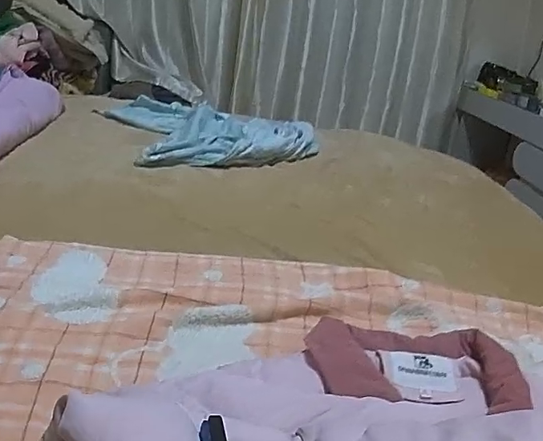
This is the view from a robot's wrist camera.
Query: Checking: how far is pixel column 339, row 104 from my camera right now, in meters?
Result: 2.70
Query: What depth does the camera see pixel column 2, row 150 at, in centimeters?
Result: 88
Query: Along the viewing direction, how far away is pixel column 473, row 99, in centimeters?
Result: 267
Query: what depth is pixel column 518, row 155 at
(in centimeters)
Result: 222
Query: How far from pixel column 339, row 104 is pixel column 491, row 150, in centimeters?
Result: 93
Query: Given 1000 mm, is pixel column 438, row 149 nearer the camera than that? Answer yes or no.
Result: no
